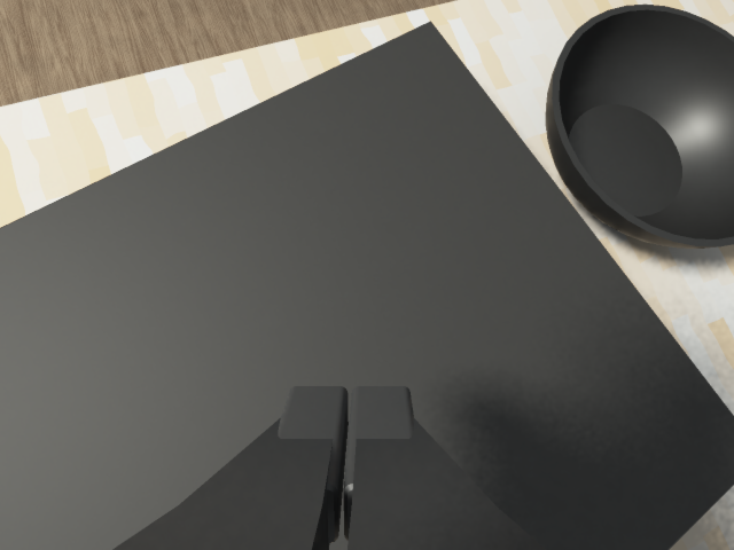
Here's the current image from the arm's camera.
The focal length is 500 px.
the bowl @ (648, 124) depth (from camera) (cm) = 24.5
the box @ (349, 288) camera depth (cm) = 16.2
depth of the spot at (647, 143) (cm) = 24.2
measured depth of the spot at (147, 415) (cm) = 14.4
the spot at (651, 480) distance from viewpoint (cm) = 16.0
